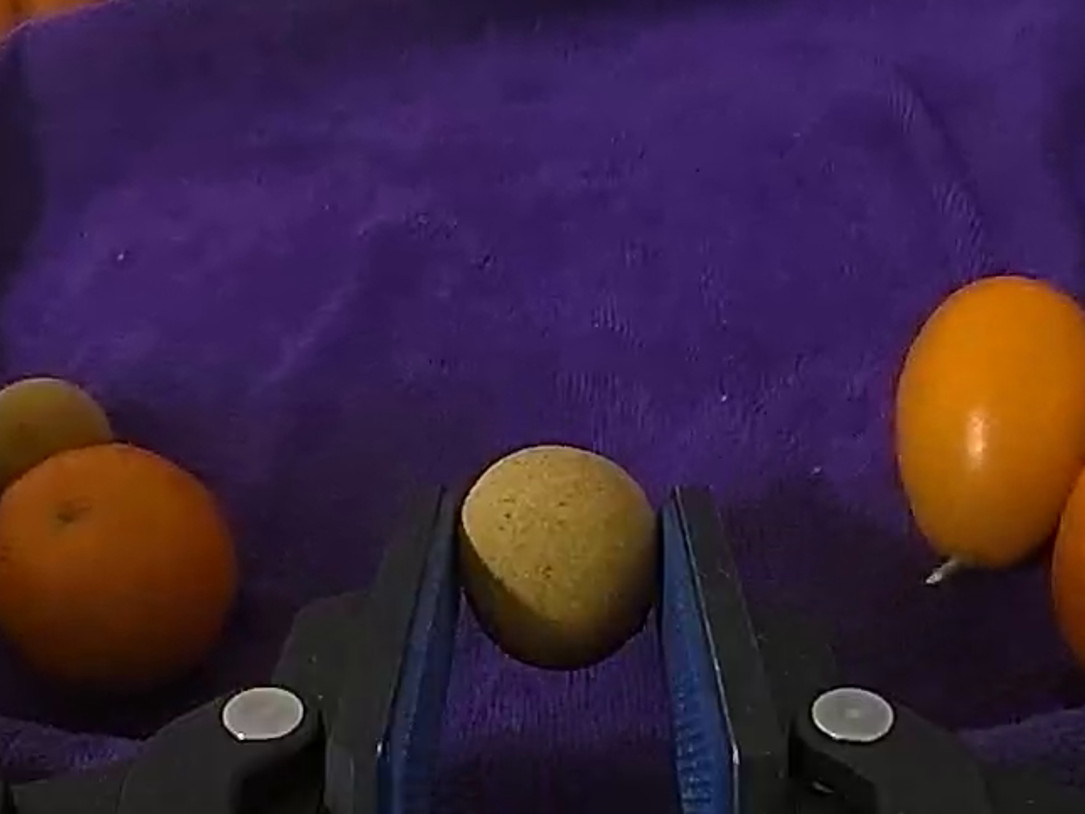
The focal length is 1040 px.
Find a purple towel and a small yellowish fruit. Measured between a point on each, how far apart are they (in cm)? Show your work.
Purple towel: pixel (624, 186), depth ≈ 21.6 cm
Small yellowish fruit: pixel (556, 578), depth ≈ 10.6 cm
Difference in the image plane ≈ 5.0 cm
Depth difference = 21.6 - 10.6 = 11.0 cm
Distance = √(difference in the image plane² + depth difference²) = √(5.0² + 11.0²) = 12.1 cm
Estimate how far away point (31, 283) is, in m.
0.235
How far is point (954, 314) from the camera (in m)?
0.139
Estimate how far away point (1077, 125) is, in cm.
18.6
